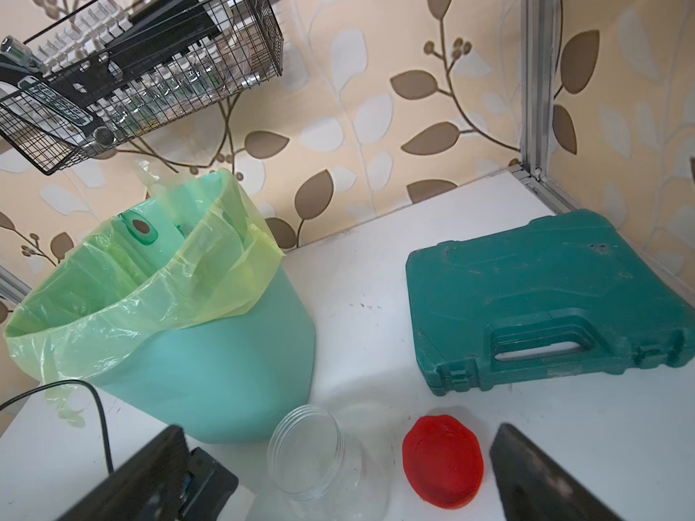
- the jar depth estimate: 23 cm
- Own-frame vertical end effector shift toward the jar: down
